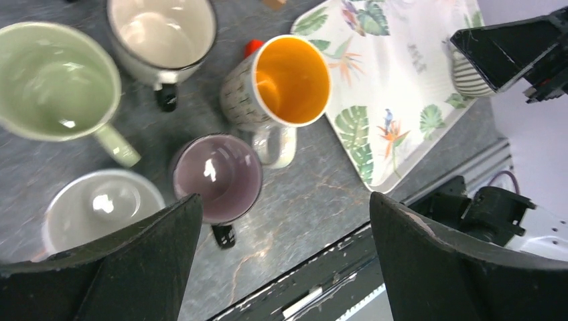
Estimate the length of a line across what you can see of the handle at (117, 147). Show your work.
Actual size ≈ 3.9 cm
Edges: (100, 128), (133, 164)
Apparent size = √((133 - 100)² + (164 - 128)²) = 49 px
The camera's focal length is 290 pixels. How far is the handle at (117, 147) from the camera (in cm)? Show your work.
Depth = focal length × actual size / apparent size = 290 × 3.9 / 49 = 23.1 cm
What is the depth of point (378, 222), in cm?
13.1
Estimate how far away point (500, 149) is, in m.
0.673
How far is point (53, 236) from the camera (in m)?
0.208
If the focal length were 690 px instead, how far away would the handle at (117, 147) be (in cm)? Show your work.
Depth = focal length × actual size / apparent size = 690 × 3.9 / 49 = 54.9 cm
